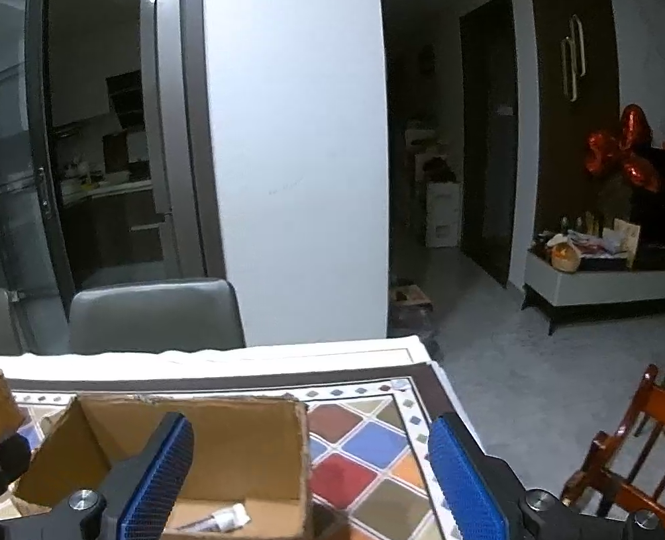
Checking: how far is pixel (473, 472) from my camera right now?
about 0.3ft

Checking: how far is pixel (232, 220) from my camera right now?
about 4.5ft

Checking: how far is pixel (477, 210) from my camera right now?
about 10.5ft

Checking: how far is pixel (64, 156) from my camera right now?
about 10.5ft

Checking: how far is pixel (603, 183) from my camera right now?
about 6.9ft

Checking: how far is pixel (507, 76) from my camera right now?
about 7.8ft

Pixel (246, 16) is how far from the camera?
about 3.7ft

